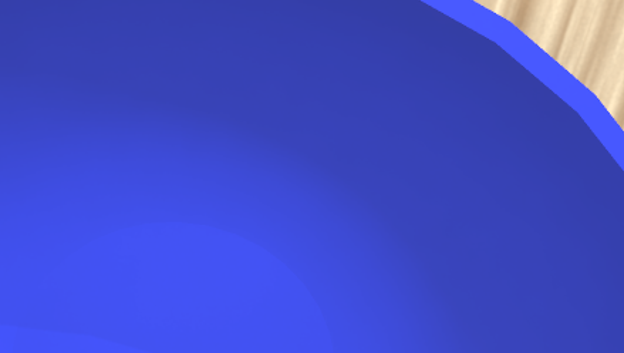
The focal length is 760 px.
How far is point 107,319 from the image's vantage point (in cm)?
15.0

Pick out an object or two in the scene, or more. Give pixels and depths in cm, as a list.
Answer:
- bowl [161, 275]: 15.0 cm

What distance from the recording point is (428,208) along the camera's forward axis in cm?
14.1

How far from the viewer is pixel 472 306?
147 millimetres

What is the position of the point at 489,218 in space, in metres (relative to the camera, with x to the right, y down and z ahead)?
(0.030, 0.007, 0.136)

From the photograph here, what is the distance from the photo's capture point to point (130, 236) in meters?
0.148

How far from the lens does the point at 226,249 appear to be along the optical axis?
151 mm

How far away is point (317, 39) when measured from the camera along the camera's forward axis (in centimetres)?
12.0

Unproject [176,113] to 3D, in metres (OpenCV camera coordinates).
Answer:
(-0.024, -0.011, 0.137)

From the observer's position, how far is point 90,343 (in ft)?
0.495

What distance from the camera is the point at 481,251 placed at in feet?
0.462
